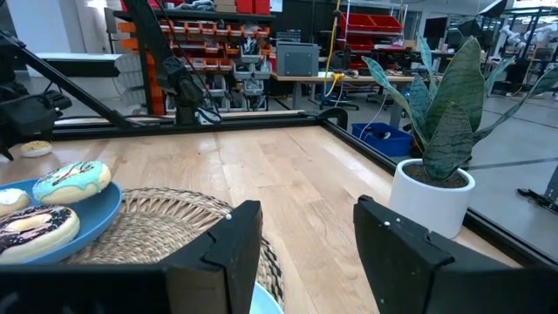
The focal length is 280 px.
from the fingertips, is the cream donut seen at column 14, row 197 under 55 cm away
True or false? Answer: true
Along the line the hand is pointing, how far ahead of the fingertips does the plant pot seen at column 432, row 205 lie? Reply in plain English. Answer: Looking down the gripper's axis, the fingertips are behind the plant pot seen at column 432, row 205 by 20.7 cm.
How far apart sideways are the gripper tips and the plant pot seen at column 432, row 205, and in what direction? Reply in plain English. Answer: Lining my fingers up with the plant pot seen at column 432, row 205 takes a sideways move of 17.4 cm right.
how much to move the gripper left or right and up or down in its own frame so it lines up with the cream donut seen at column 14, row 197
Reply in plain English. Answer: The in-plane displacement from the gripper axis to the cream donut seen at column 14, row 197 amounts to 31.8 cm left and 9.8 cm down.
